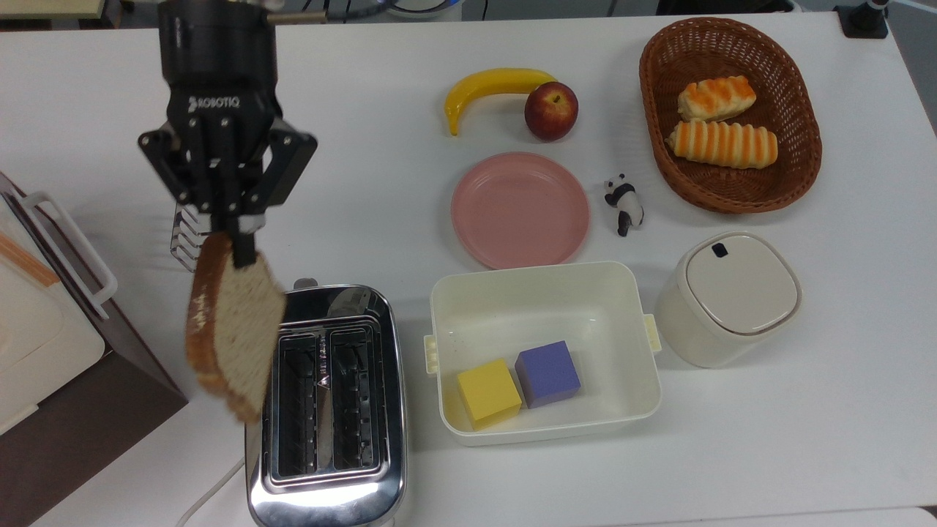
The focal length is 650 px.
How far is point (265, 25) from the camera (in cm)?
43.6
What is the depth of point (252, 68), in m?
0.42
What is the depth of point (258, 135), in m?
0.44
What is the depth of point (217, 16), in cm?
40.8
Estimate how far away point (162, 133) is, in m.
0.46
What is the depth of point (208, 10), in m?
0.41
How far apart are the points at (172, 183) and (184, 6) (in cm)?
12.0
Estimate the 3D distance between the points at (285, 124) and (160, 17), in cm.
9.9
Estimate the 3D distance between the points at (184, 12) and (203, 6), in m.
0.01
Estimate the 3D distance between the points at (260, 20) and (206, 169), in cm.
10.6
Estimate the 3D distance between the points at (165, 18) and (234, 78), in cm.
5.6
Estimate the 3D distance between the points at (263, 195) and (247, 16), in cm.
11.4
